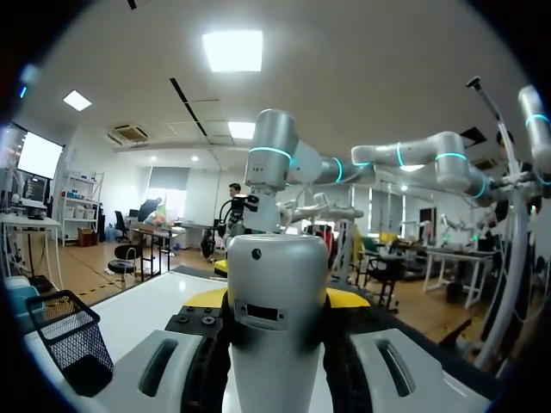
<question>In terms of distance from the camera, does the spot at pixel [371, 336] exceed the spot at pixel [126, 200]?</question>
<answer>No</answer>
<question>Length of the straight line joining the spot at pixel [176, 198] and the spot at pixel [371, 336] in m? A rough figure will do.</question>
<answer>5.3 meters</answer>
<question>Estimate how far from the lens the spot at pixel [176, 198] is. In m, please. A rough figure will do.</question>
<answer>4.5 meters</answer>
